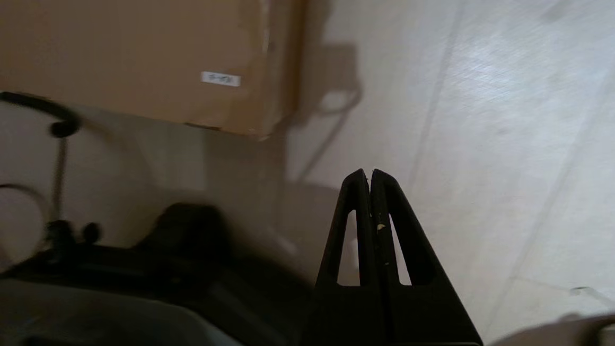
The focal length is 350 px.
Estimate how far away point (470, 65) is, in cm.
45.0
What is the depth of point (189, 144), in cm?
57.4
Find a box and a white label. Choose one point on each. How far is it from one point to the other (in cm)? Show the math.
Box: pixel (184, 61), depth: about 35.9 cm
White label: pixel (220, 78), depth: about 36.0 cm
Difference in the image plane: about 4.1 cm
Depth difference = 36.0 - 35.9 = 0.1 cm
Distance = sqrt(difference in the image plane^2 + depth difference^2) = sqrt(4.1^2 + 0.1^2) = 4.1 cm
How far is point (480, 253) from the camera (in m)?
0.571
